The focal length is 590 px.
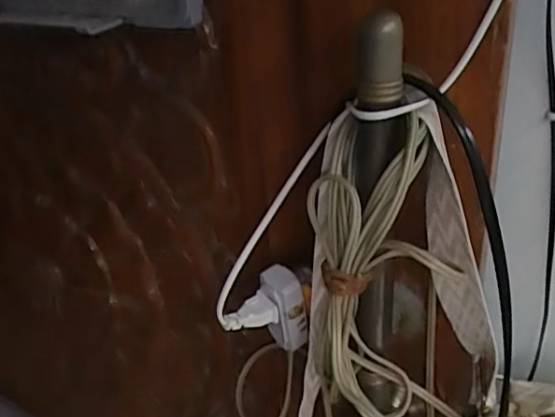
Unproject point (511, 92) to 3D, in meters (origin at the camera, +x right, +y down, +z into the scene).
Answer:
(0.167, -0.083, 0.424)

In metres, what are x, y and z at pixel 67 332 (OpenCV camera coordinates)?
(-0.266, 0.157, 0.751)

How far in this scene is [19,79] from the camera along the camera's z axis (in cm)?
54.2

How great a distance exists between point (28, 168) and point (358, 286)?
413mm

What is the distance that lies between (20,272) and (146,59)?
383 mm

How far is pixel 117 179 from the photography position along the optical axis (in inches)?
22.85

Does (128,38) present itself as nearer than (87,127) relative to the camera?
Yes

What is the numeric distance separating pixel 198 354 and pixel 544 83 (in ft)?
1.392

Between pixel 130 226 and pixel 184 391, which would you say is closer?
pixel 130 226

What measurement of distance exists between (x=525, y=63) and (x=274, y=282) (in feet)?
0.773

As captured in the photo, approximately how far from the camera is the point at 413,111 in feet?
1.141

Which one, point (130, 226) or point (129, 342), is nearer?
point (130, 226)

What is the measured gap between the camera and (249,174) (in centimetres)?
64.2

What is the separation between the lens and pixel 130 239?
1.989 feet

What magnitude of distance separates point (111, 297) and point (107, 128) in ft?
0.718

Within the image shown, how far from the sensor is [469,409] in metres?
0.505

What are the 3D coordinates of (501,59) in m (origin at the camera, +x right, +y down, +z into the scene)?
(0.138, -0.092, 0.367)

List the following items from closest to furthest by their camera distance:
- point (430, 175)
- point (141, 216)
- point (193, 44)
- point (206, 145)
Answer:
point (430, 175) → point (193, 44) → point (206, 145) → point (141, 216)

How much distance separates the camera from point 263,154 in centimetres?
60.7

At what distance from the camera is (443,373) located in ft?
1.583

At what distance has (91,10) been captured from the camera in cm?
51.3

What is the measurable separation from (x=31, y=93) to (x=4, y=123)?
0.240ft

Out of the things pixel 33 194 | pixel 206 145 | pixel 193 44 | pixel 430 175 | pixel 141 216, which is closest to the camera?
pixel 430 175
